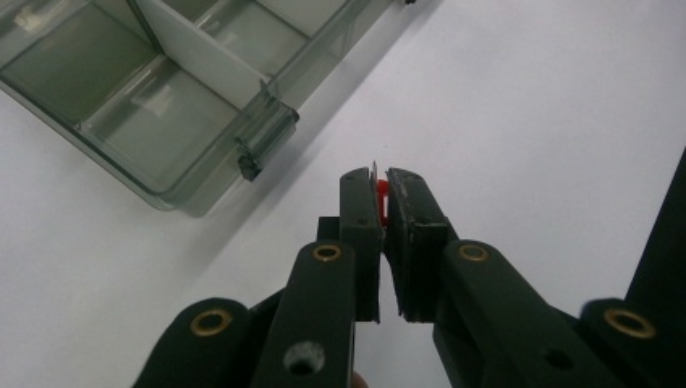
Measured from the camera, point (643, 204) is 168 mm away.
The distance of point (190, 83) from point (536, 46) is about 175 mm.
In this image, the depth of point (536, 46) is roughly 184 mm.
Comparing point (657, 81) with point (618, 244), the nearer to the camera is point (618, 244).
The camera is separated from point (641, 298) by 156 mm.
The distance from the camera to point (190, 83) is 153 mm.
